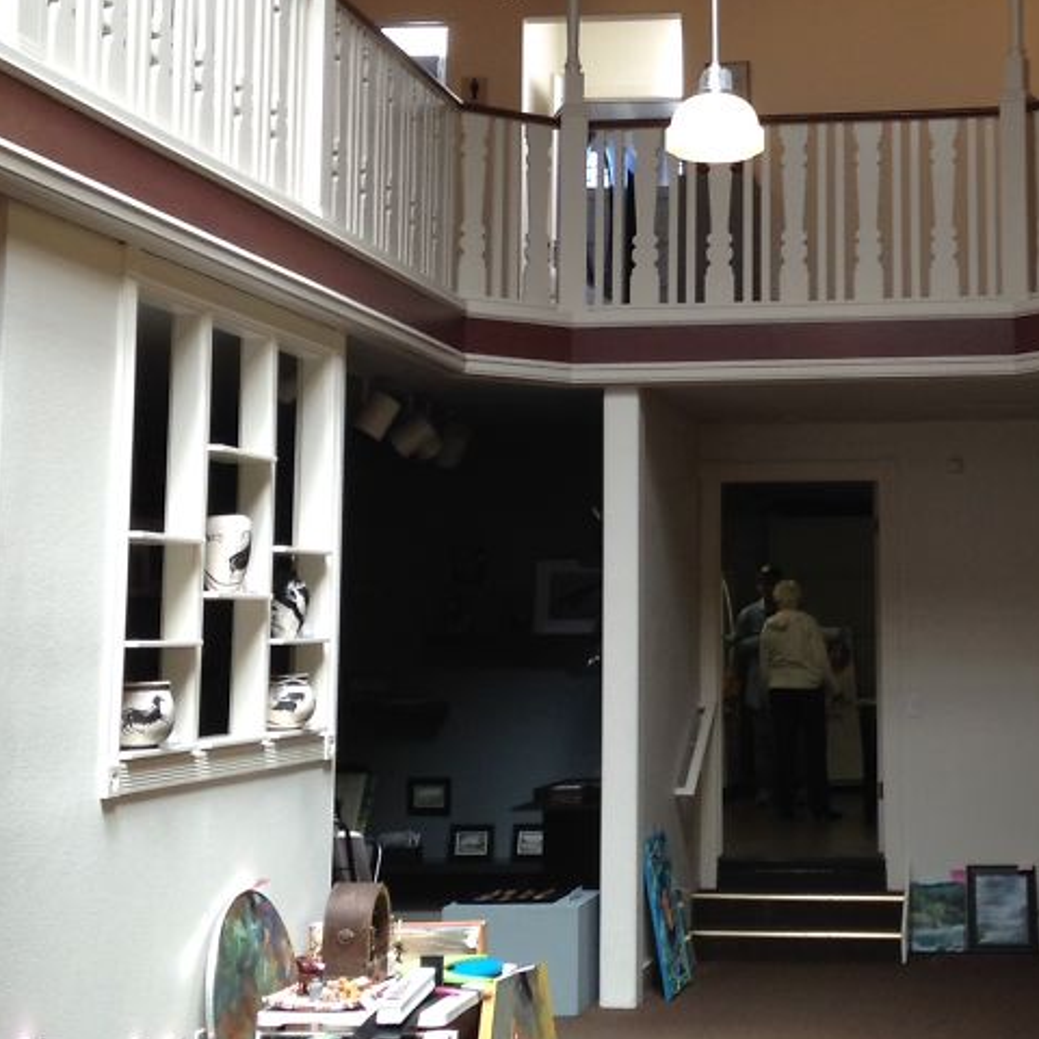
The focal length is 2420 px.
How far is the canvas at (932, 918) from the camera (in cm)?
1315.8
